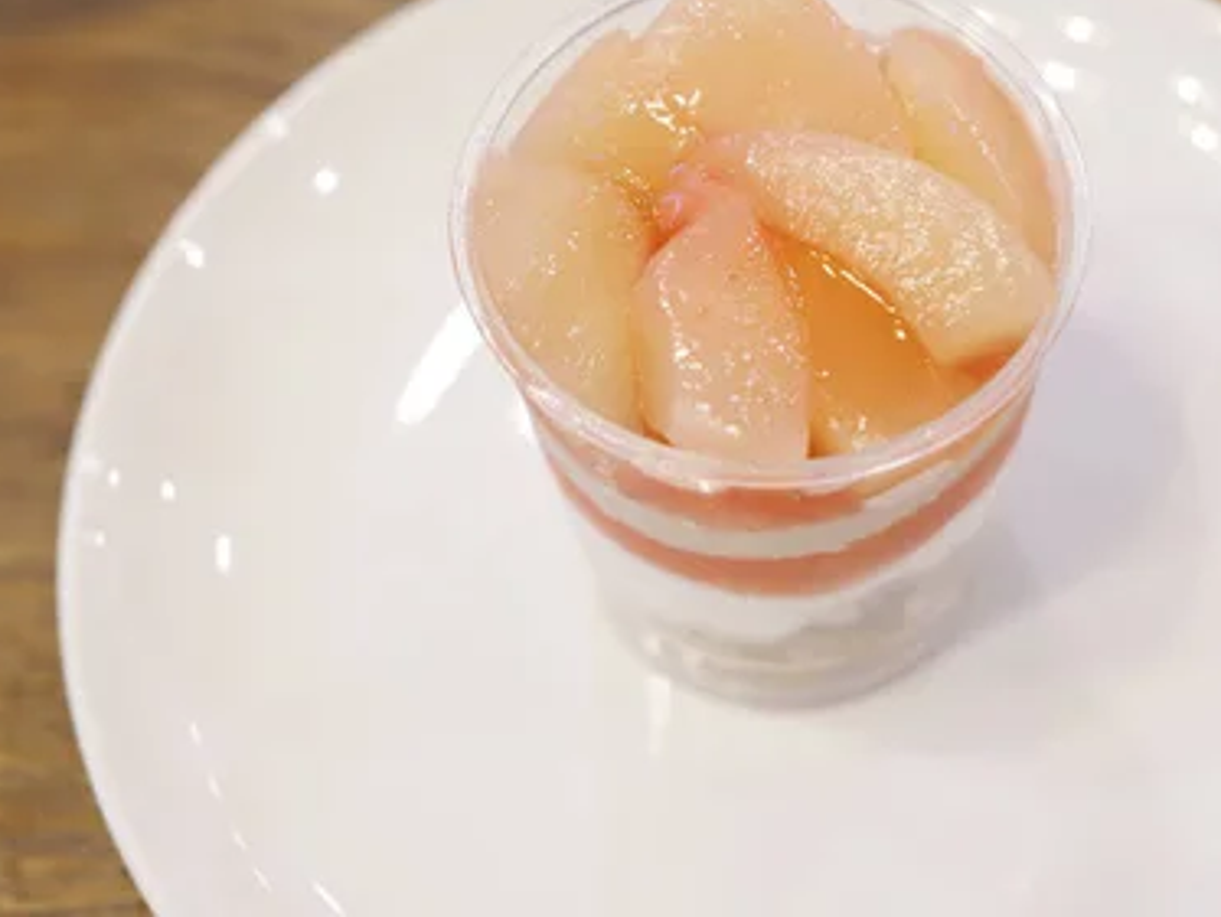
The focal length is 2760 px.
[INFO] the peach slice at (896, 236) longest dimension: 4.4 centimetres
[INFO] the clear plastic cup at (821, 517) camera depth: 34.1 centimetres
